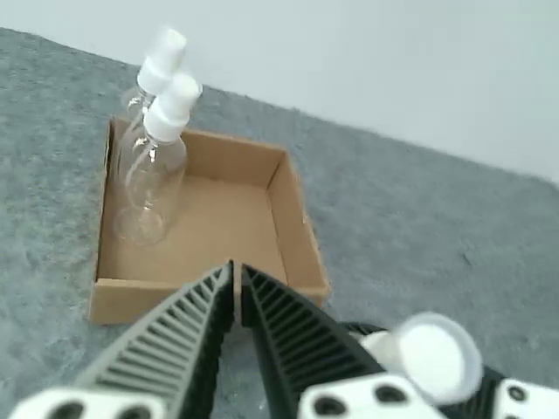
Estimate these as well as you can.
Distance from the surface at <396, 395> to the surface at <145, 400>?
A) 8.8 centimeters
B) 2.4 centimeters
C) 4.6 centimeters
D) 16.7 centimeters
C

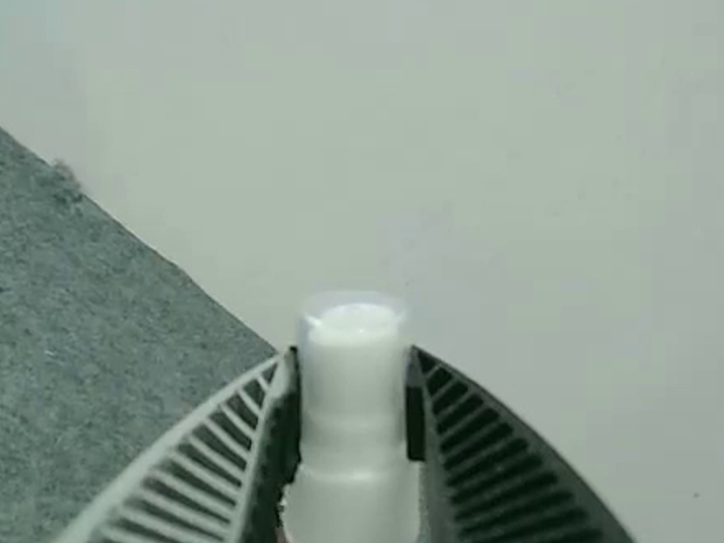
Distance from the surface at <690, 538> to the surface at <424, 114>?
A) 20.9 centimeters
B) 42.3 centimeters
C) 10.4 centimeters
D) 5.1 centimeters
B

